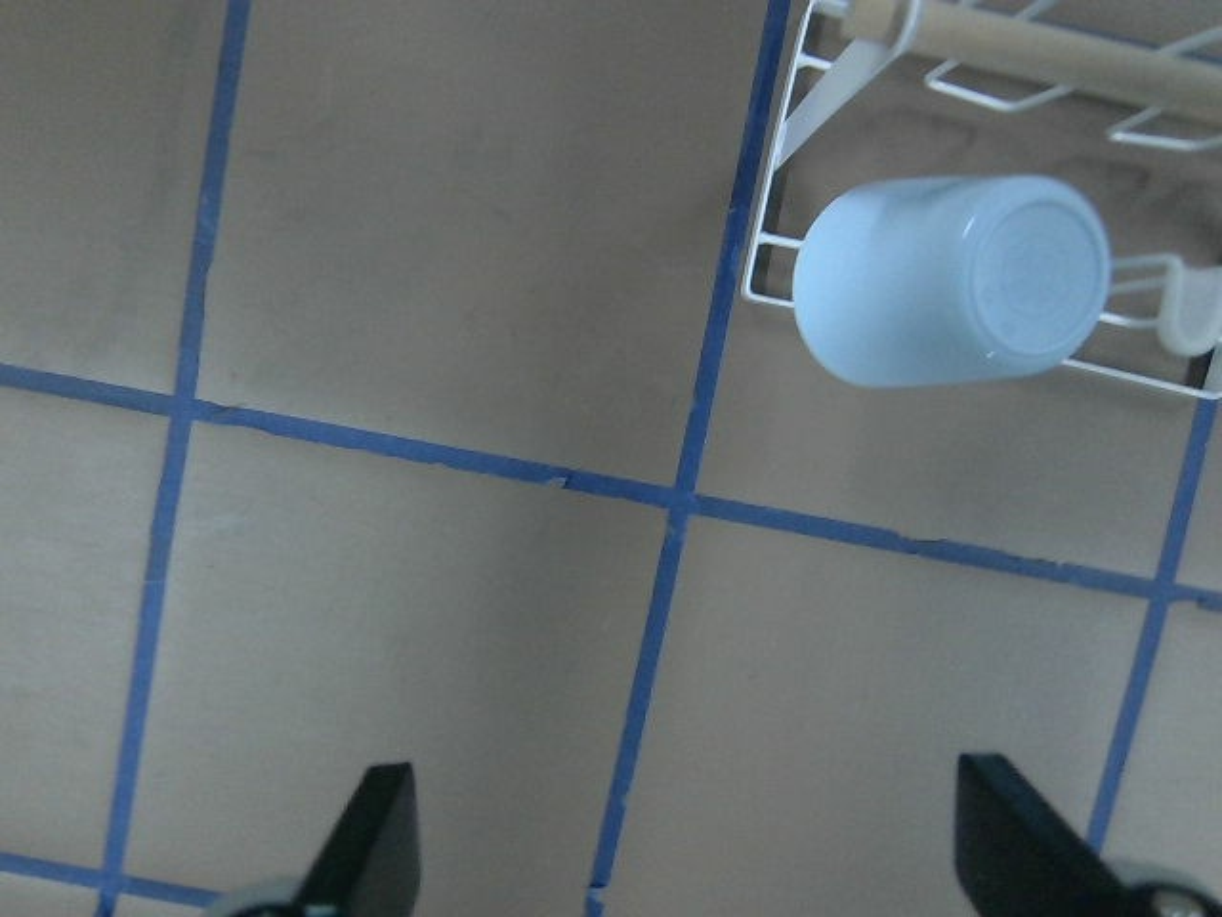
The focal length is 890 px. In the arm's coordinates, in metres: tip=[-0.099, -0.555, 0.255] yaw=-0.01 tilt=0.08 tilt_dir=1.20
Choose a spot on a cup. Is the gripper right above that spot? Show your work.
Cup: at (930, 281)
Going straight down, the gripper lands at: (627, 557)
Gap right in the image ≈ 0.086 m
Gap up in the image ≈ 0.104 m
Image right, in the arm's axes = (cos(yaw), sin(yaw)) = (cos(-0.01), sin(-0.01)) = (1.000, -0.010)
Image up, in the arm's axes = (-sin(yaw), cos(yaw)) = (0.010, 1.000)
Move = gap right * image right + gap up * image up = 0.086 * (1.000, -0.010) + 0.104 * (0.010, 1.000) = (0.087, 0.103) m
Target = tip + move = (-0.099, -0.555) + (0.087, 0.103) = (-0.012, -0.452) m
Length of the move = sqrt(0.087^2 + 0.103^2) = 0.135 m
Lined up (within 0.02 m)? 0.135 >= 0.02, so no
